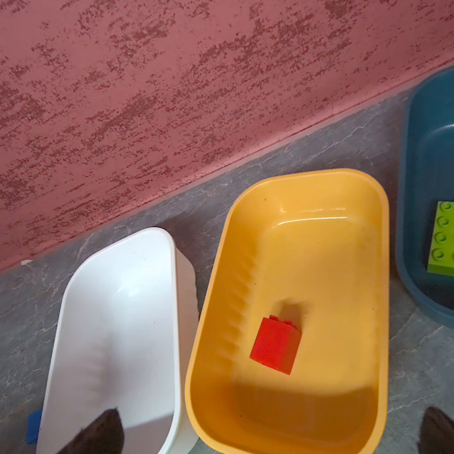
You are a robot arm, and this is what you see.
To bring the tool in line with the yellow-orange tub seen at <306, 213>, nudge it right.
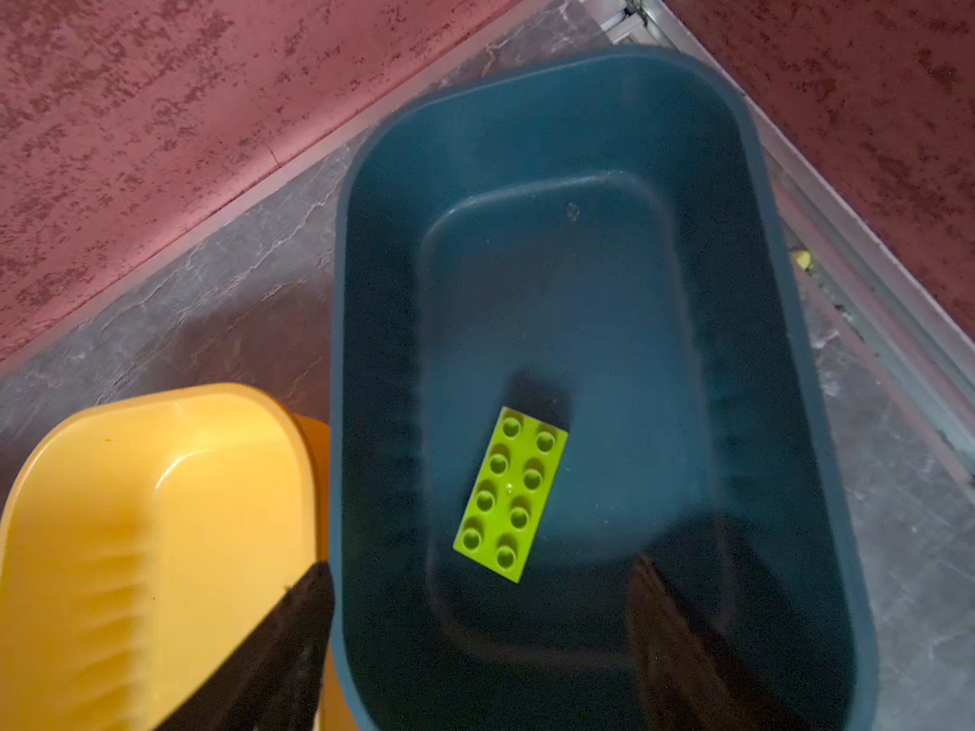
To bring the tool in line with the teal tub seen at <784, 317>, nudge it right.
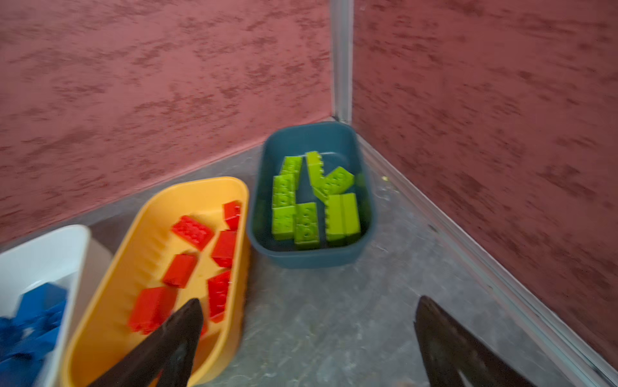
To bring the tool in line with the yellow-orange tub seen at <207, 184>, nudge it left.
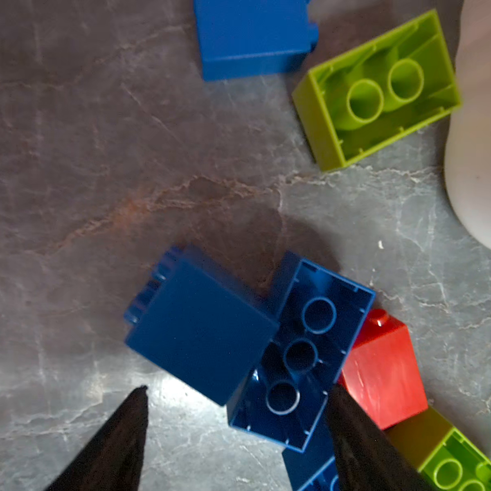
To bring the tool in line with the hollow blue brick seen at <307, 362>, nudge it right.
